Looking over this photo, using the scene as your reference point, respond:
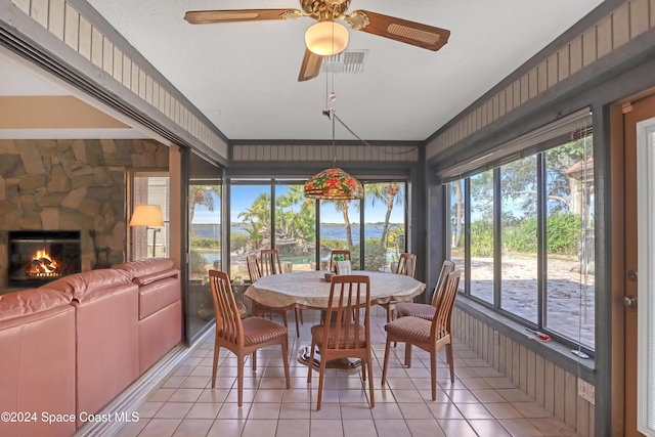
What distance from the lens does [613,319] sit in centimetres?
186

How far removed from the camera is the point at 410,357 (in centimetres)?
316

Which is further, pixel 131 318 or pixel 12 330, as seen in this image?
pixel 131 318

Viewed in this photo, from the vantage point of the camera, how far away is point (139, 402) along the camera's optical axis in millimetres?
2379

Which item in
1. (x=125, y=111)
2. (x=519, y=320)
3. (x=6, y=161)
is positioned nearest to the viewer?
(x=125, y=111)

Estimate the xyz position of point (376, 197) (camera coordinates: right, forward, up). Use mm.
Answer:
(761, 5133, 336)

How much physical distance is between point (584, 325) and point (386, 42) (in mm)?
2305

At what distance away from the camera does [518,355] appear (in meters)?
2.71

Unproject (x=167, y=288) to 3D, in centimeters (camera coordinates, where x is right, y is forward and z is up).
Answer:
(-149, 305, -65)

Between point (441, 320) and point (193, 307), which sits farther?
point (193, 307)

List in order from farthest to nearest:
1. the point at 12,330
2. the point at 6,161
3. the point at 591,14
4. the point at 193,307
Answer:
1. the point at 6,161
2. the point at 193,307
3. the point at 591,14
4. the point at 12,330

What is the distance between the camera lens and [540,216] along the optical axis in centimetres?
269

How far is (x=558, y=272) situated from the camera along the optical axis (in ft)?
8.28

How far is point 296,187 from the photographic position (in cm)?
514

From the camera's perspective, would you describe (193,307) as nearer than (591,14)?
No

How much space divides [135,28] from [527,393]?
381 centimetres

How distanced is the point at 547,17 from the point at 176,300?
370 centimetres

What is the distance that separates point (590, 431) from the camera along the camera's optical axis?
1.99m

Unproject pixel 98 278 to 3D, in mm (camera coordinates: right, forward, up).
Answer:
(-1486, 2131, -392)

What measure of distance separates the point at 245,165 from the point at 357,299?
3309 mm

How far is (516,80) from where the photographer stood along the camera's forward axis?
2.60 meters

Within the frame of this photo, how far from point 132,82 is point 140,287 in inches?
60.5

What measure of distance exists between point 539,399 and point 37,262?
601cm
